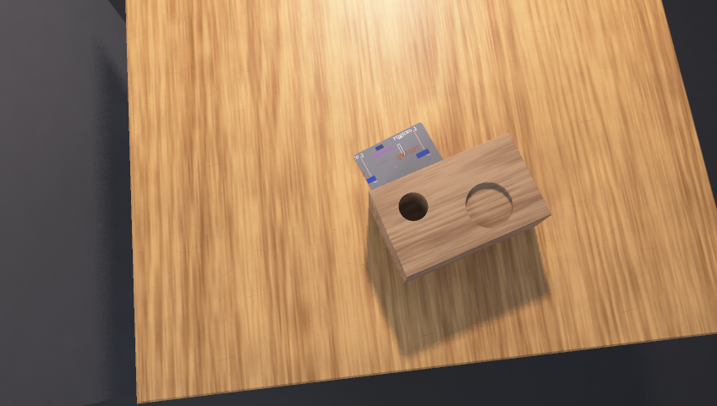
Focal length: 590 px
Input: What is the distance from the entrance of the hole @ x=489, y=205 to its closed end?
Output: Roughly 0.005 m
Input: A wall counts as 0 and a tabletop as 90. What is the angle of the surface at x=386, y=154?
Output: Roughly 90 degrees
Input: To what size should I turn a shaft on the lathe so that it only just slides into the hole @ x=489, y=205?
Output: Roughly 0.046 m
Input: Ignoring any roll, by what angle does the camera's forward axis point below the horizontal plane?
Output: Roughly 77 degrees
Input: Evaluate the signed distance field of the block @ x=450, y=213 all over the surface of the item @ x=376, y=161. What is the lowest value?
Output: Roughly 0.005 m
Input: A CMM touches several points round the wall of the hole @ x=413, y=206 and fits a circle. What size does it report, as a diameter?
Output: Roughly 0.029 m
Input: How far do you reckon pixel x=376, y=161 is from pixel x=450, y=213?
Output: Roughly 0.118 m
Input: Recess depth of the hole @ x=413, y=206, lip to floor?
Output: Roughly 0.039 m
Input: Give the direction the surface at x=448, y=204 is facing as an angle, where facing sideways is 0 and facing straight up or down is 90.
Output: Roughly 90 degrees
